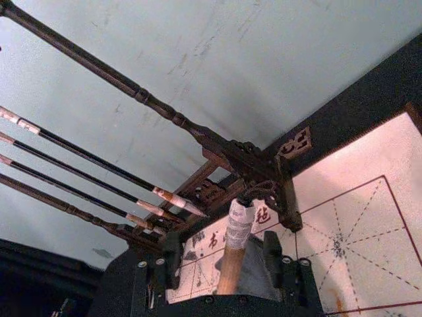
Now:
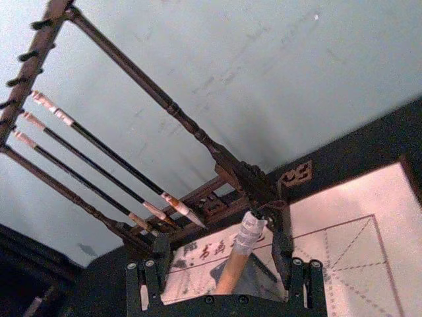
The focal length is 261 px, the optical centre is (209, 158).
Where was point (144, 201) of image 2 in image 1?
[137, 199]
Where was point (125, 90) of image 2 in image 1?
[97, 86]
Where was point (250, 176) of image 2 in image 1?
[243, 155]
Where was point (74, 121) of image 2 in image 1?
[41, 129]
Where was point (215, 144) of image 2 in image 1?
[198, 127]
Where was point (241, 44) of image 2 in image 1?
[208, 10]
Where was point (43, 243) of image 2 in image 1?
[58, 253]
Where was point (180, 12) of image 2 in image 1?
out of view
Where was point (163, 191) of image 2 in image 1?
[154, 187]
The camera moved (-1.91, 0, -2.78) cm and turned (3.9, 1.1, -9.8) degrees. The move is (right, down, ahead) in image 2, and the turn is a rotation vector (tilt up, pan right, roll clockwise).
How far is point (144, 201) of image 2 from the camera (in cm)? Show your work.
Same point in image 1: (137, 199)
Lens distortion: small
With the camera's turn undone = (137, 199) rotated by (-3.9, -1.1, 9.8) degrees = (123, 204)
Parallax in x = 123 − 144 = -21 px
Pixels from centre = 123 − 209 = -86 px
Depth = (focal length × move right − pixels from centre × move ahead) / parallax = (261 × (-1.91) − (-86) × (-2.78)) / (-21) = (-498.51 − 239.08) / (-21) = -737.59 / (-21) = 35.1 cm
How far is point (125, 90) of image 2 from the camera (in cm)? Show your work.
Same point in image 1: (97, 86)
Lens distortion: small
With the camera's turn undone = (97, 86) rotated by (-3.9, -1.1, 9.8) degrees = (105, 86)
Parallax in x = 105 − 125 = -20 px
Pixels from centre = 105 − 209 = -104 px
Depth = (focal length × move right − pixels from centre × move ahead) / parallax = (261 × (-1.91) − (-104) × (-2.78)) / (-20) = (-498.51 − 289.12) / (-20) = -787.63 / (-20) = 39.4 cm
